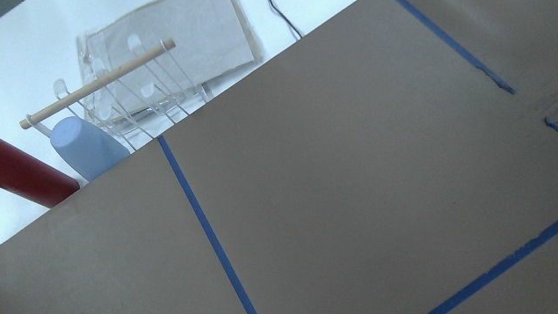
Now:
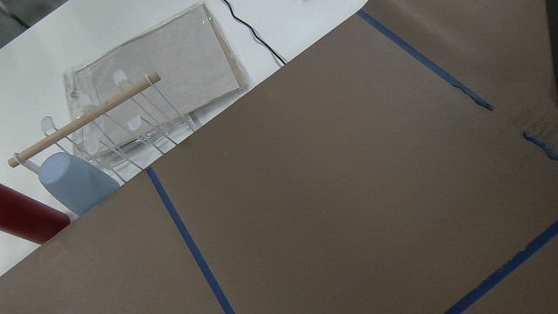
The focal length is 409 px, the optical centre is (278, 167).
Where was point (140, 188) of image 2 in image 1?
[151, 156]
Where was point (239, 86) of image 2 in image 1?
[254, 58]
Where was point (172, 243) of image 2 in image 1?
[181, 213]
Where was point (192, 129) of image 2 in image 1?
[204, 100]
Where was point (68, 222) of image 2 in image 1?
[78, 188]
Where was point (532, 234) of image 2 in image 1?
[547, 222]
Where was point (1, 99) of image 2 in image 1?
[13, 61]
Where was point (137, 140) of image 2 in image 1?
[149, 109]
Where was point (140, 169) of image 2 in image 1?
[151, 137]
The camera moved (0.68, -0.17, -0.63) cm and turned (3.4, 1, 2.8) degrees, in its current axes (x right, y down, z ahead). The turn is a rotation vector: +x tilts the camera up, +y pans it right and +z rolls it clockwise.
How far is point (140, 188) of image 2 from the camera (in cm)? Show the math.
Match in image 1: (151, 156)
Lens distortion: small
Corrected for the turn = (151, 156) rotated by (-3.4, -1, -2.8) degrees = (143, 187)
Disparity in x = 143 − 140 = 3 px, too small to triangulate
Estimated depth ≈ 59.8 cm
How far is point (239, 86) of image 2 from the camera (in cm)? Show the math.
Match in image 1: (254, 58)
Lens distortion: small
Corrected for the turn = (254, 58) rotated by (-3.4, -1, -2.8) degrees = (243, 85)
Disparity in x = 243 − 239 = 4 px, too small to triangulate
Estimated depth ≈ 75.7 cm
